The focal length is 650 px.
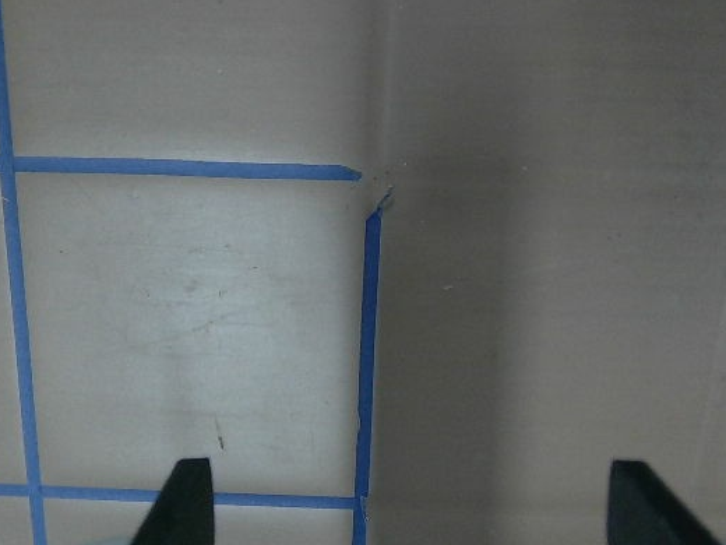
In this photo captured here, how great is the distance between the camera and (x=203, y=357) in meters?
0.440

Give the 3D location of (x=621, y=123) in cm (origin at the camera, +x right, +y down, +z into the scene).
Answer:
(15.9, -9.2, 40.3)

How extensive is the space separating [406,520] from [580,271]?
215 mm

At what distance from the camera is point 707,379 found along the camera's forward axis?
45.2cm

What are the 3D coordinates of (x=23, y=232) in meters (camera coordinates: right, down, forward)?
(-0.221, -0.026, 0.419)

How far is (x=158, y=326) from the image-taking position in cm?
43.4

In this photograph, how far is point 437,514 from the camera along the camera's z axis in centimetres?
47.2

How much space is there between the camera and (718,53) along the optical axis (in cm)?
39.3

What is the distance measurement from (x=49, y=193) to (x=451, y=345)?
0.916ft

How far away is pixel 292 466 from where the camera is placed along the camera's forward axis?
461 millimetres

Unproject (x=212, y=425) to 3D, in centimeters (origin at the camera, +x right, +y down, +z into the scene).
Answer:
(-10.4, 10.6, 45.3)

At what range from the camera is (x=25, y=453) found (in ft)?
1.505

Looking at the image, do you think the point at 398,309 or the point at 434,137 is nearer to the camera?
the point at 434,137

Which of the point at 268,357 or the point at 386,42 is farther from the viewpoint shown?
the point at 268,357

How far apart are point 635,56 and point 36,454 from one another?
0.477m

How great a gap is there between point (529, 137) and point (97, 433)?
13.89 inches

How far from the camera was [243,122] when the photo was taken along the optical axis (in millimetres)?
402

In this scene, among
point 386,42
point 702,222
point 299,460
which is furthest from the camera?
point 299,460

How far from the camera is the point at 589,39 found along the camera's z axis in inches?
15.39

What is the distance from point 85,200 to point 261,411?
0.182m

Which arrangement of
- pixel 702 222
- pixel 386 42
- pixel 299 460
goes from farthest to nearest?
pixel 299 460 → pixel 702 222 → pixel 386 42

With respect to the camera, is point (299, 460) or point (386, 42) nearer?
point (386, 42)

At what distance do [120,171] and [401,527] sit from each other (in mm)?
314
